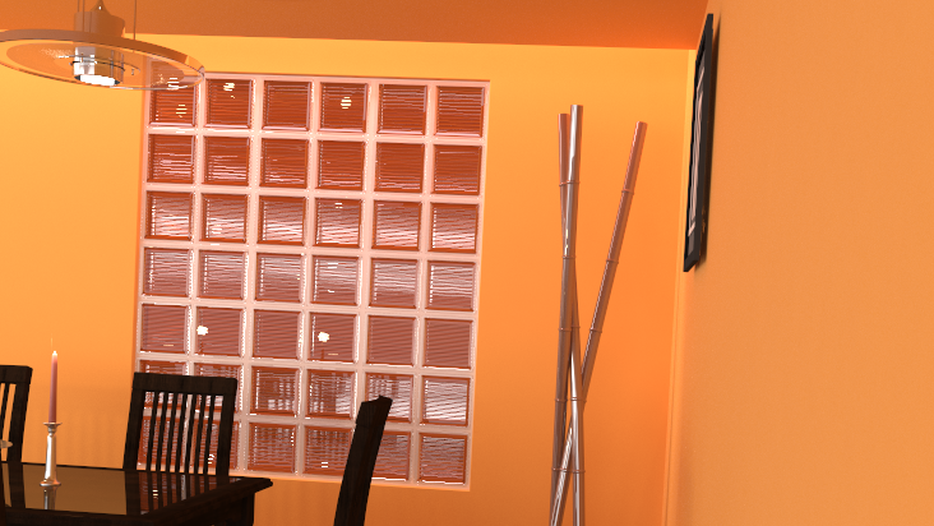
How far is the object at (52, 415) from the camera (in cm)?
244.2
